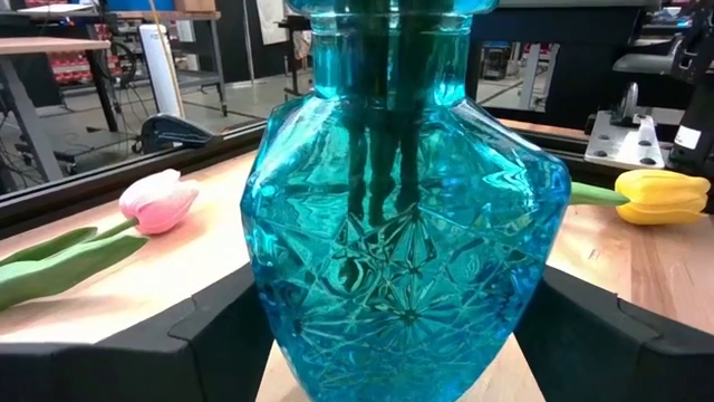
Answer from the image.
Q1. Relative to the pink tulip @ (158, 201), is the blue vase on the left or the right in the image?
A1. right

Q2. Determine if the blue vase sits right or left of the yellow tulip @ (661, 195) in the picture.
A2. left

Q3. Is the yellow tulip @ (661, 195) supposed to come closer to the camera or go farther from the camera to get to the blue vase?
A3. closer

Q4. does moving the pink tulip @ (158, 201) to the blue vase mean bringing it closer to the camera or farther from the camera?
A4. closer

